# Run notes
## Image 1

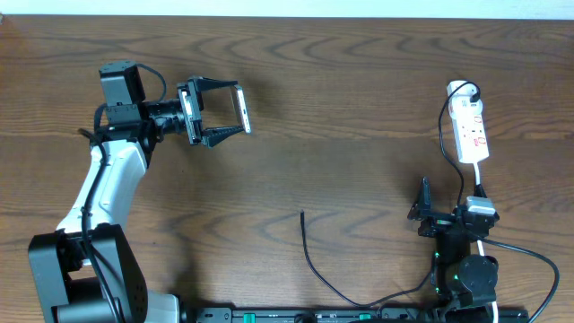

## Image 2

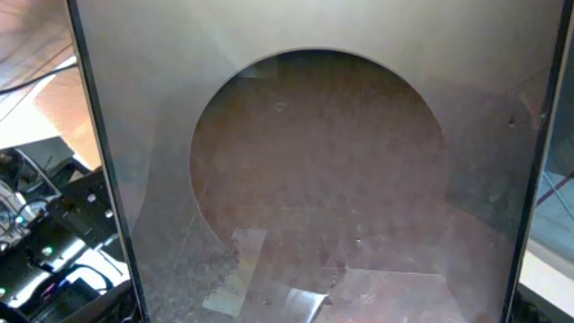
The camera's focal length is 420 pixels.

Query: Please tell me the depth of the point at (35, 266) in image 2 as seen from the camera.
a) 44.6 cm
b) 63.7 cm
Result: a
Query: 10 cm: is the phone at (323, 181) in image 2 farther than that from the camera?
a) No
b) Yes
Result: a
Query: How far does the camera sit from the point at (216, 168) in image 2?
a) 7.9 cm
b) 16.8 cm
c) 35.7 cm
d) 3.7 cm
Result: a
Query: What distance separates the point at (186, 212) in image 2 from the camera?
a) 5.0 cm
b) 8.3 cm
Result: b
